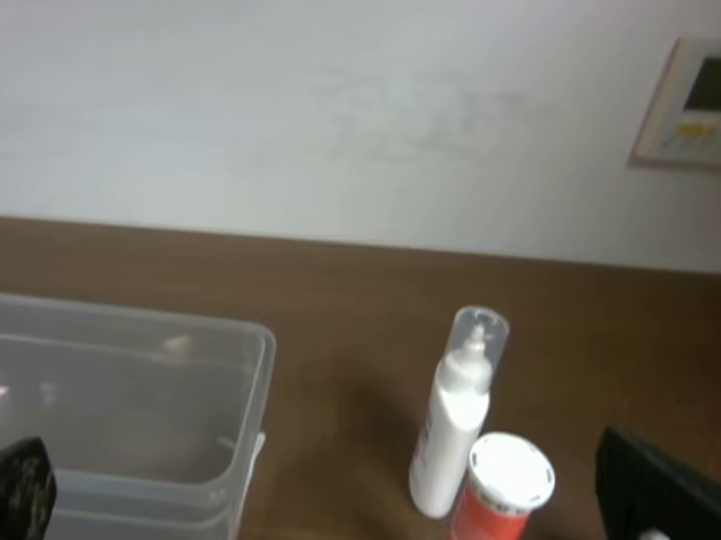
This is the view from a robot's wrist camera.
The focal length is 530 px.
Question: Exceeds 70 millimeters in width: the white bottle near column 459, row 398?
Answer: No.

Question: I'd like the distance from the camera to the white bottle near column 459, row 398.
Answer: It's about 29.8 centimeters away.

